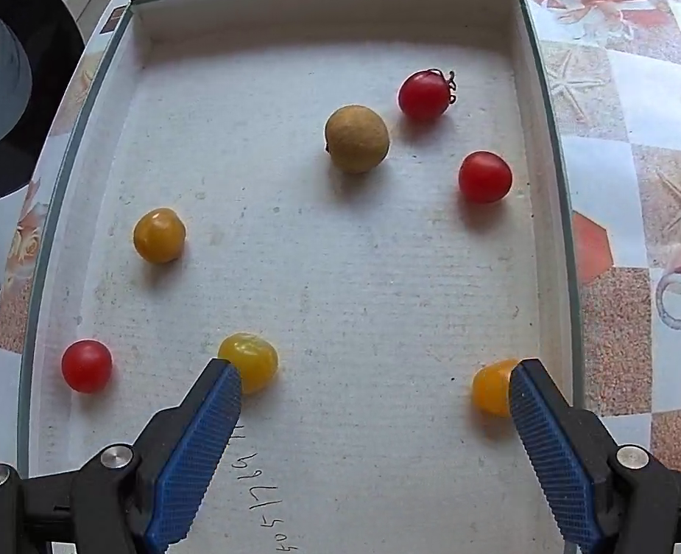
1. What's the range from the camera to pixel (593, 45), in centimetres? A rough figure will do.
20cm
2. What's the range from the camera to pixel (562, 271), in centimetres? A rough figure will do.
15cm
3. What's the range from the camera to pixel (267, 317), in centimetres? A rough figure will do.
18cm
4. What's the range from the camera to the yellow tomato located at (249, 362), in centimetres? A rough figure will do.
16cm
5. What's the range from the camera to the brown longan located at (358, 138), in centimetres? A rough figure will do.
17cm
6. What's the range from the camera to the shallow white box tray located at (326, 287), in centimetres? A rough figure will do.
18cm
